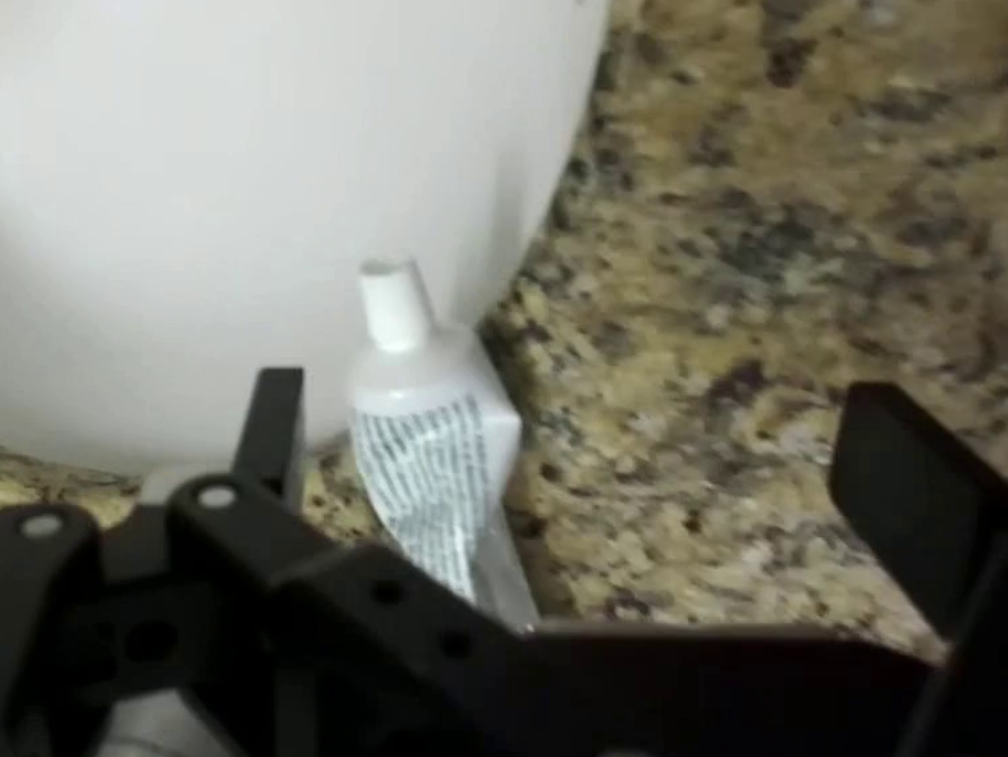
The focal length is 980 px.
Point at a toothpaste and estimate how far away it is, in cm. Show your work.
Position in the image: (437, 426)
Opposite edges: (354, 452), (518, 438)
Span in pixels = sqrt((518 - 354)^2 + (452 - 438)^2) = 165 px
Actual span ≈ 4.1 cm
Depth = focal length * actual span / span in pixels = 980 * 4.1 / 165 = 24.4 cm
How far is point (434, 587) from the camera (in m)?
0.093
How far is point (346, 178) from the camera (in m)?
0.266
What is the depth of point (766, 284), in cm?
23.8
